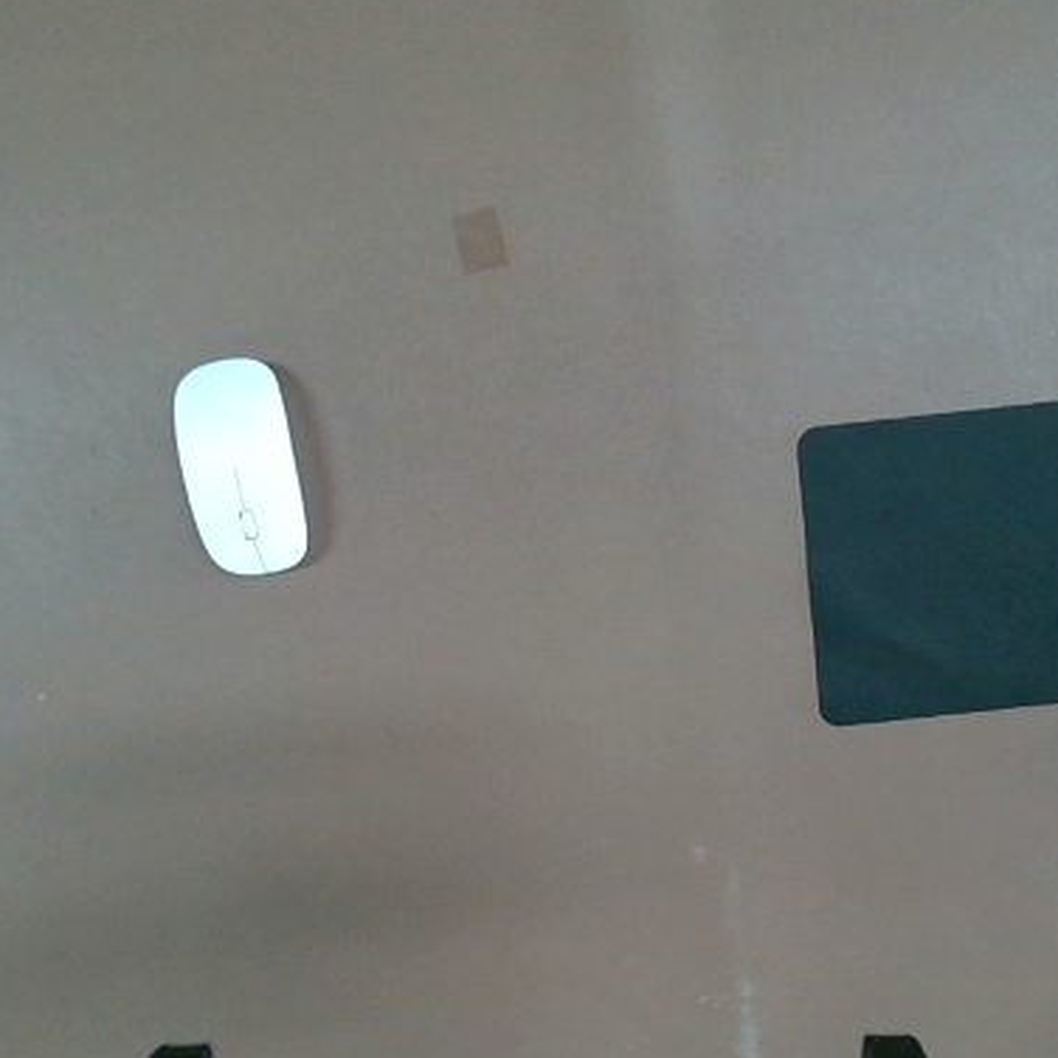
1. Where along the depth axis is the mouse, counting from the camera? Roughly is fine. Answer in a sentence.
By my estimate, the mouse is 572 mm from the camera.
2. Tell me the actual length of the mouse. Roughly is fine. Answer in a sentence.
The true length of the mouse, not its pixel size, is 111 mm.
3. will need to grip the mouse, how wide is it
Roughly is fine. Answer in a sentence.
The breadth of the mouse is about 60 mm.
